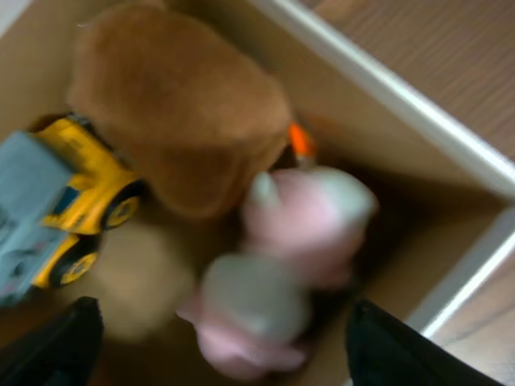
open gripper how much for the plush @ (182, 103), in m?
0.065 m.

